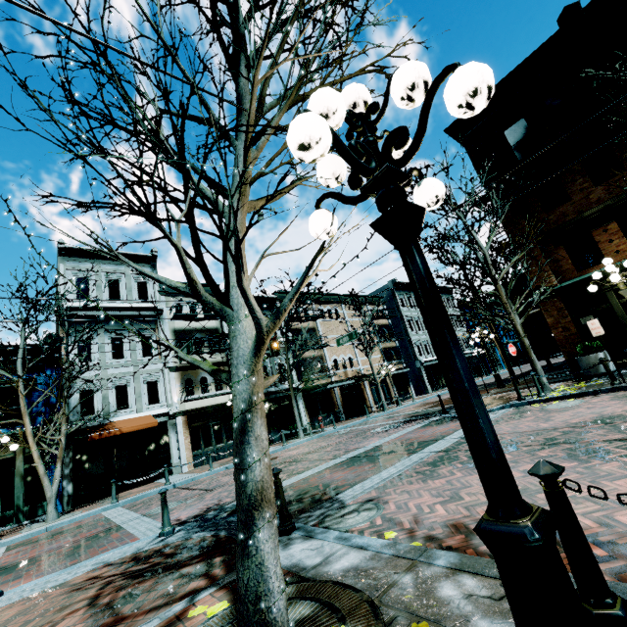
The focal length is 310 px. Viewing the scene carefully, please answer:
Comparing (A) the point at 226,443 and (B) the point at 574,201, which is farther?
(A) the point at 226,443

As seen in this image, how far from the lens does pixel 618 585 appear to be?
6.76 feet

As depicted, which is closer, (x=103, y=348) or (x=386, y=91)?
(x=386, y=91)

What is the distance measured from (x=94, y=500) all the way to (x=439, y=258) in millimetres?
23418

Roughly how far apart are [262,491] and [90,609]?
3.33 metres

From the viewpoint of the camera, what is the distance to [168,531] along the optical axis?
21.1 feet

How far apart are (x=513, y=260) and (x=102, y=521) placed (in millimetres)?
16657

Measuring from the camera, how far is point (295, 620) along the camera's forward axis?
256 centimetres

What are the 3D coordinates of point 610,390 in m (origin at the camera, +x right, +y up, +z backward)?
(8.82, -2.28, -9.30)

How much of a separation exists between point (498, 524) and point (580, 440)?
5.96 m

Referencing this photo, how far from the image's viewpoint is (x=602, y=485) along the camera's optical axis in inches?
150

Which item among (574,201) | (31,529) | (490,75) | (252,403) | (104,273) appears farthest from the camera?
(104,273)

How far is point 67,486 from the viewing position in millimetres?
15039

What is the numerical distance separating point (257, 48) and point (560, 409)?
11049mm

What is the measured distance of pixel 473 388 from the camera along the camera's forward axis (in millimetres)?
1651

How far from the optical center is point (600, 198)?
506 inches

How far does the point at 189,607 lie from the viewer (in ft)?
10.7

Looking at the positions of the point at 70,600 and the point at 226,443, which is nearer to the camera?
the point at 70,600

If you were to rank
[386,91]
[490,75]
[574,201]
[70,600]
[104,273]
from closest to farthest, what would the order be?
[490,75]
[386,91]
[70,600]
[574,201]
[104,273]

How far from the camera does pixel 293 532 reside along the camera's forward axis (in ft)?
14.7

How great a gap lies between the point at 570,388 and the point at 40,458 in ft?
66.2

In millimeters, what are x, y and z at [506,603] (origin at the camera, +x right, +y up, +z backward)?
(1337, -2007, -2166)

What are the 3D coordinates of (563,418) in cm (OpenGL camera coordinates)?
(610, -257, -764)
